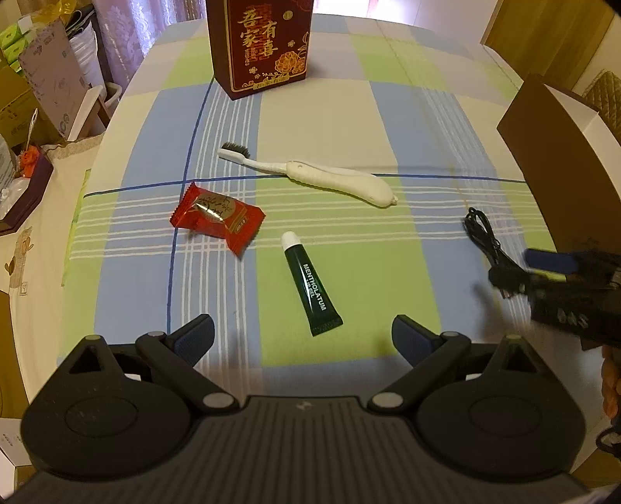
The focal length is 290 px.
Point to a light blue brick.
no light blue brick visible
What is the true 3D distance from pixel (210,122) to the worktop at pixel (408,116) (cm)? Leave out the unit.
24.5
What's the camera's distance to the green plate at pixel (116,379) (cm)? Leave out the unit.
not in view
